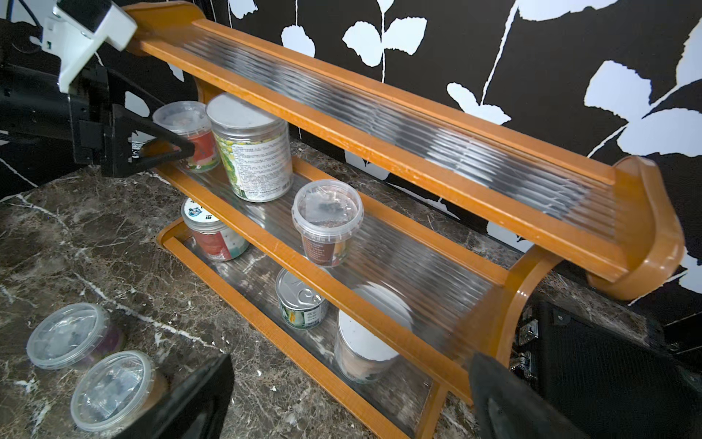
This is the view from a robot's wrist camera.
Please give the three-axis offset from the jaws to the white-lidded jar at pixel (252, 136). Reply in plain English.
4.0 inches left, 2.0 inches up and 7.9 inches forward from the fingertips.
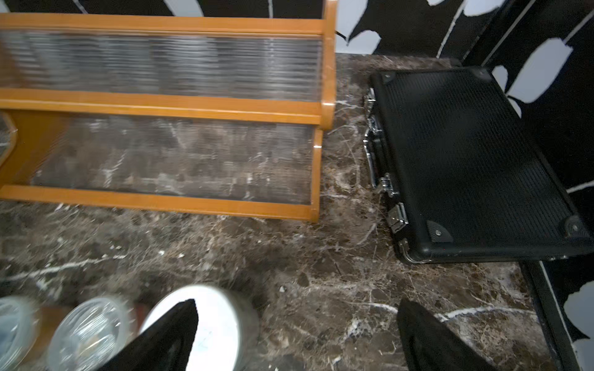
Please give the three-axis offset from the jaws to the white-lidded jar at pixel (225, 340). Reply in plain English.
2.2 inches left, 3.4 inches down and 1.4 inches forward from the fingertips.
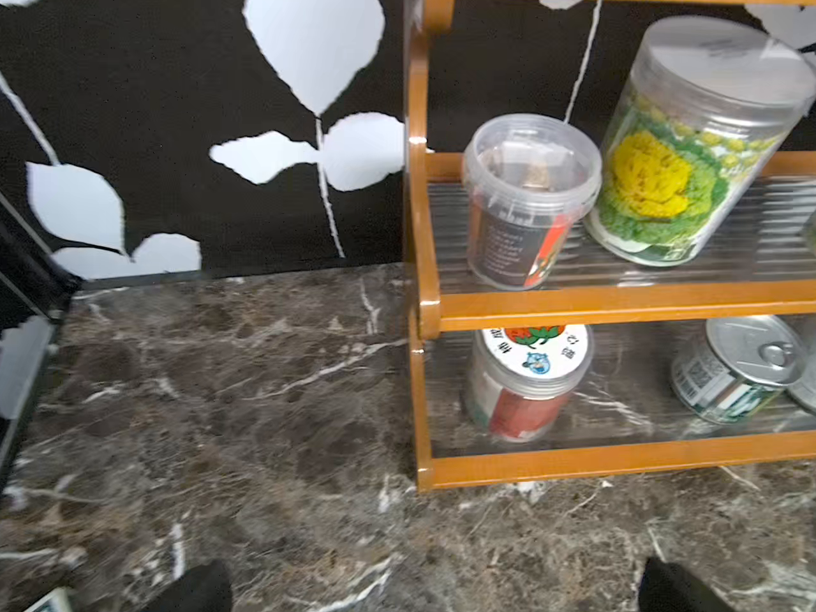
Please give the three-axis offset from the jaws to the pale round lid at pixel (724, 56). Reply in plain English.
5.5 inches right, 4.3 inches up and 7.1 inches forward from the fingertips.
